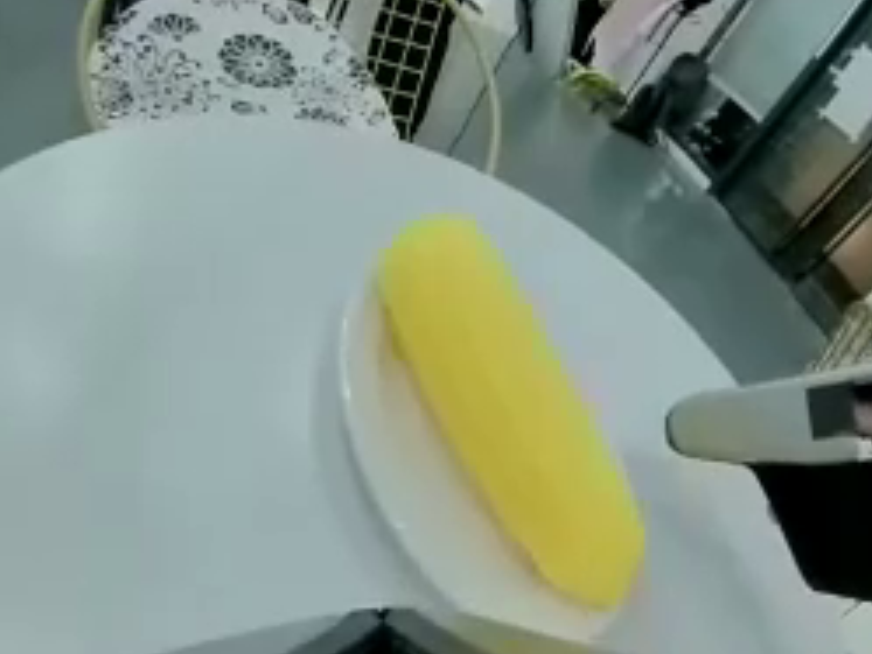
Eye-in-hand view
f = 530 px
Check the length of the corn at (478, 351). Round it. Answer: 16 cm
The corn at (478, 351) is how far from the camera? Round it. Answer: 18 cm
